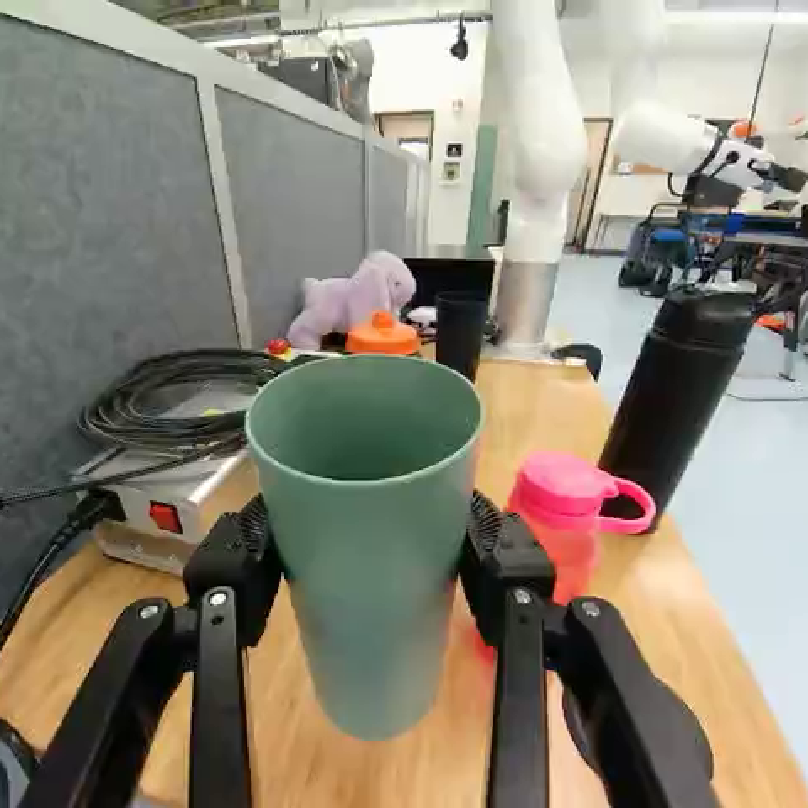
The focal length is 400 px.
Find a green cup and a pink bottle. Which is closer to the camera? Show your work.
Green cup: at (372, 563), depth: about 10.9 cm
Pink bottle: at (558, 497), depth: about 22.7 cm
Comparison: 10.9 < 22.7
Closer: green cup
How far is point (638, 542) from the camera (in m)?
0.410
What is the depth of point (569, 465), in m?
0.248
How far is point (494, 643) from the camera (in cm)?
12.8
